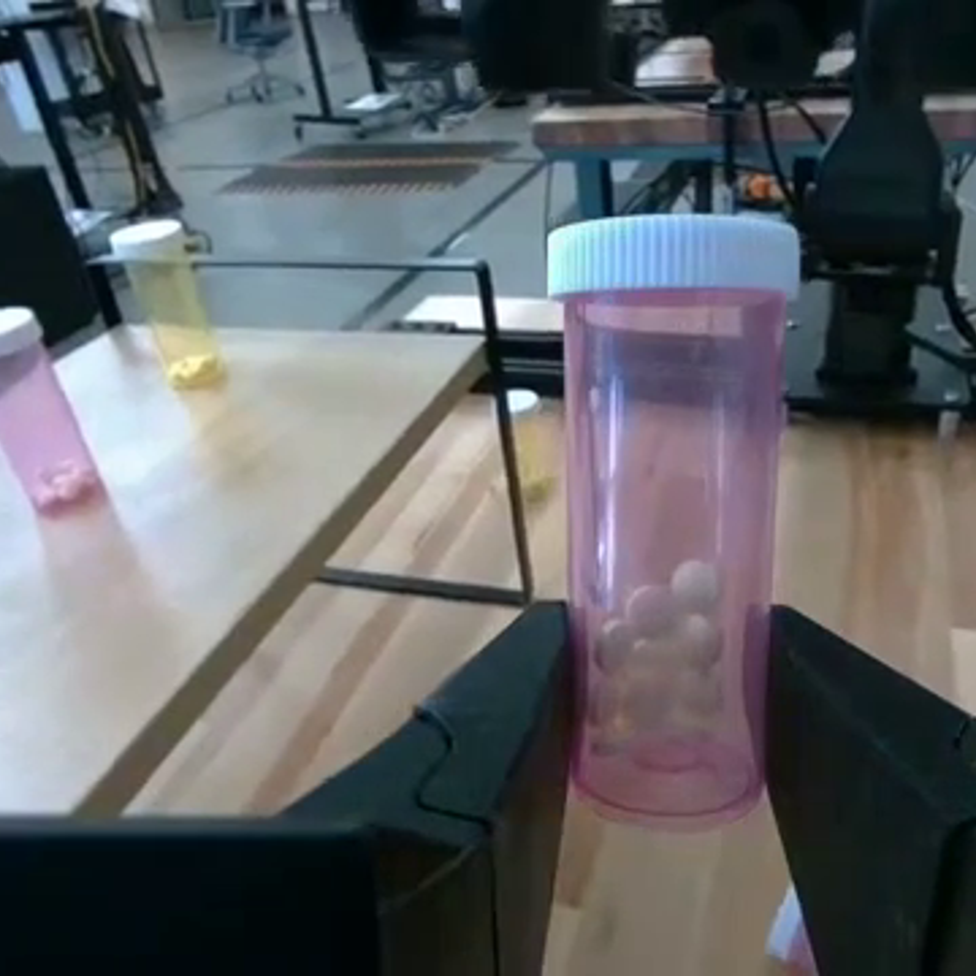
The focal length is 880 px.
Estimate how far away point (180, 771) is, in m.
0.38
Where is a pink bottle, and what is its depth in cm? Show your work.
Pixel: (673, 283)
Opposite edges: (673, 215), (673, 825)
Size in pixels = 825 - 215 = 610 px
Actual size ≈ 6.4 cm
Depth = focal length * actual size / size in pixels = 880 * 6.4 / 610 = 9.2 cm
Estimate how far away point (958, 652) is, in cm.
40.2
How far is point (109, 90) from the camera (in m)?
3.77
